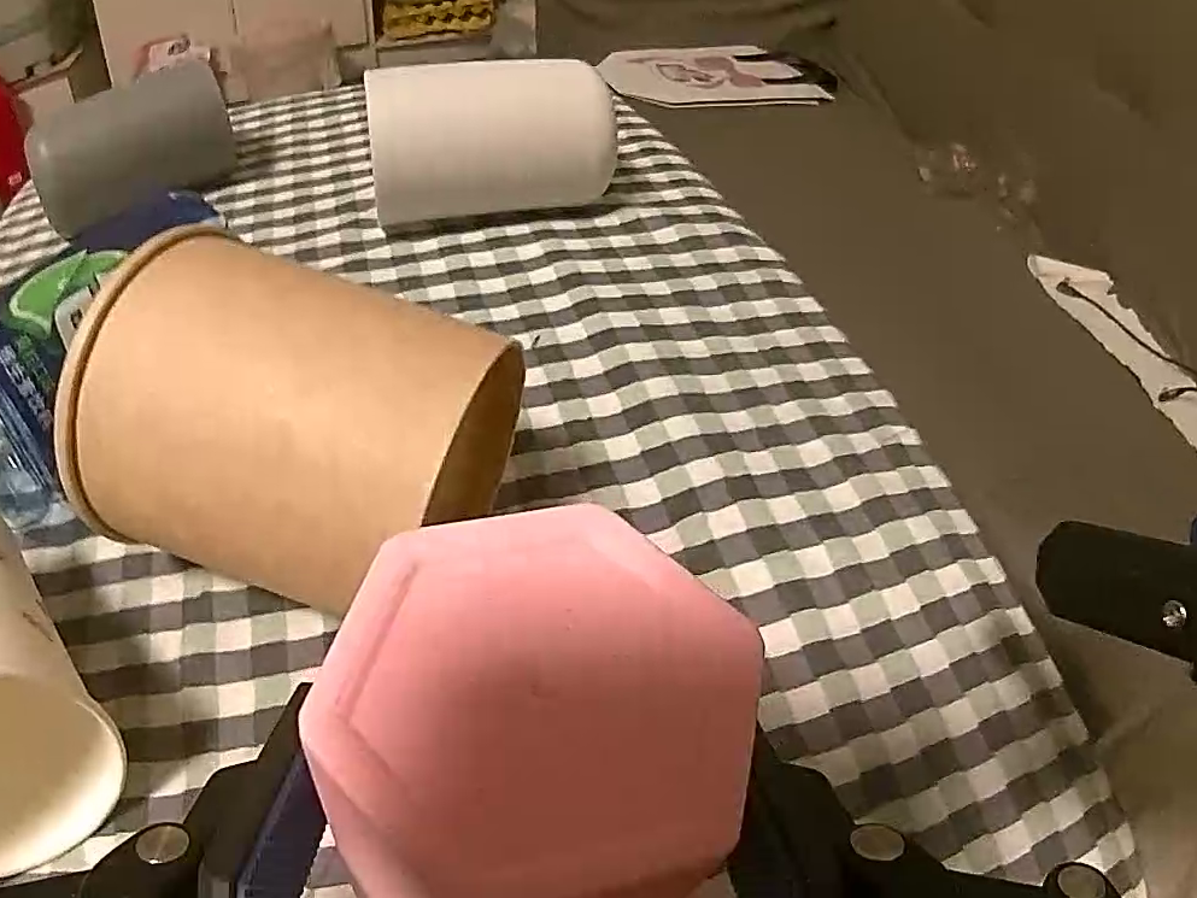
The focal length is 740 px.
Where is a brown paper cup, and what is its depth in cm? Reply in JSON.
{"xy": [280, 435], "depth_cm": 13.7}
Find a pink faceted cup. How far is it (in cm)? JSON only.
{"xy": [545, 749], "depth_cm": 7.5}
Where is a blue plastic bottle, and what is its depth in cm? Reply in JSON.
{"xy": [27, 363], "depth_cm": 16.8}
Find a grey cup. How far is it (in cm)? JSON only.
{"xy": [135, 152], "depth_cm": 29.3}
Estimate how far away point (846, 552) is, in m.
0.20
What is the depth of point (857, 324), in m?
0.60
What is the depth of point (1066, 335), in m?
0.60
